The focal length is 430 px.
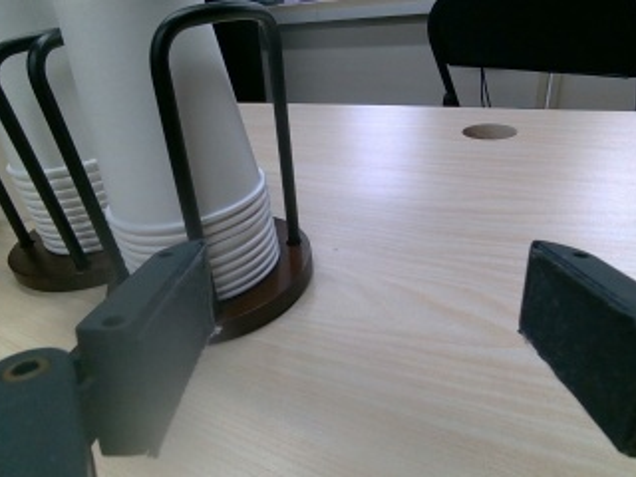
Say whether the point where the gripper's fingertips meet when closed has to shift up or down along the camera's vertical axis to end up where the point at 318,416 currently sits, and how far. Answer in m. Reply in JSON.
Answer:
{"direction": "down", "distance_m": 0.059}

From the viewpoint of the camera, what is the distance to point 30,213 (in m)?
0.251

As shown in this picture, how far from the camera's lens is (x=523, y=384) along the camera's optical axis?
0.519 feet

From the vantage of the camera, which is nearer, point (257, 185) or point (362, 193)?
point (257, 185)

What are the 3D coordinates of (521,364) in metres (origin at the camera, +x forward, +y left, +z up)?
(0.166, -0.080, -0.049)

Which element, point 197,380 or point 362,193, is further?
point 362,193

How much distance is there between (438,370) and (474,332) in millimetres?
27

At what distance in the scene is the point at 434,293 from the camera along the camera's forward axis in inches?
8.26

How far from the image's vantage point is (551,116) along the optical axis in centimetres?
42.4

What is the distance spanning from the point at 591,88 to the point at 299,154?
131.4cm

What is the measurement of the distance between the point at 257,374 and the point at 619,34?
0.843 metres

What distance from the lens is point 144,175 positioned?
17.2cm

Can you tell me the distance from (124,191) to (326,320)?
10.4cm

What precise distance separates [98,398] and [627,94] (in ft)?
5.281

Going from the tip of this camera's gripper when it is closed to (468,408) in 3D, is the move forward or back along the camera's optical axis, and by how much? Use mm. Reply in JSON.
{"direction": "forward", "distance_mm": 40}

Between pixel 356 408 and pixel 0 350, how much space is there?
174 millimetres

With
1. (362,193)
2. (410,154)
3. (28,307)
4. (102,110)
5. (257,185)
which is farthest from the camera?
(410,154)

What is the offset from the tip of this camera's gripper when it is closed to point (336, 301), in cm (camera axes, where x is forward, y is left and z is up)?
(10.1, 0.2, -2.5)

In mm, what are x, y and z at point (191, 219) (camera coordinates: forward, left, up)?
(172, 50, 7)

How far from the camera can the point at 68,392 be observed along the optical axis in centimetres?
5.9

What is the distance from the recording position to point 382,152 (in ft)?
1.270

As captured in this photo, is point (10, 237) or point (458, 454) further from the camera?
point (10, 237)

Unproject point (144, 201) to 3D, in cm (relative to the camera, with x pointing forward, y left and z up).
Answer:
(17.7, 7.1, 1.5)

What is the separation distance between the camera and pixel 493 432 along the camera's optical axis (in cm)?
14.3

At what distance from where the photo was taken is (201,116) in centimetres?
17.1

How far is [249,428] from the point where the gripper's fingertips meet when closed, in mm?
85

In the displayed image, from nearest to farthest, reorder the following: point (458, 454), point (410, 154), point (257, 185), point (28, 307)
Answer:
1. point (458, 454)
2. point (257, 185)
3. point (28, 307)
4. point (410, 154)
